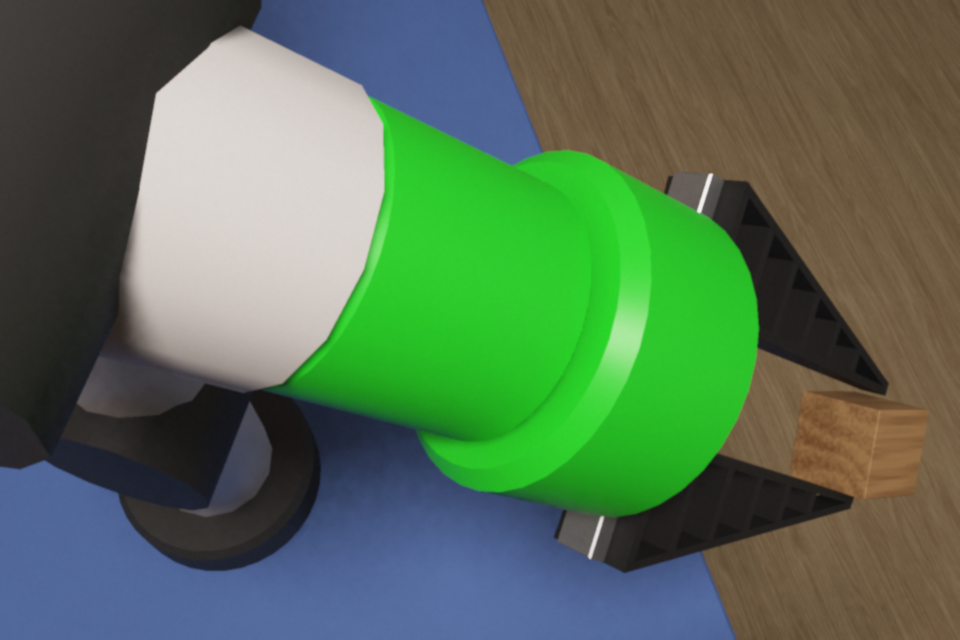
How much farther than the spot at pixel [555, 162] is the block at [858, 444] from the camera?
The gap is 8.2 cm.
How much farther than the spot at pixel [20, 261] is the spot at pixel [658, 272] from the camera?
The gap is 8.3 cm.
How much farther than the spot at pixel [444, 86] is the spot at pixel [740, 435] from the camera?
The gap is 63.7 cm.
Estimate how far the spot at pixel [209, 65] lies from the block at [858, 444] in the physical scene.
Around 24.0 cm.
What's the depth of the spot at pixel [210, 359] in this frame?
The camera is 18.6 cm from the spot at pixel [210, 359].
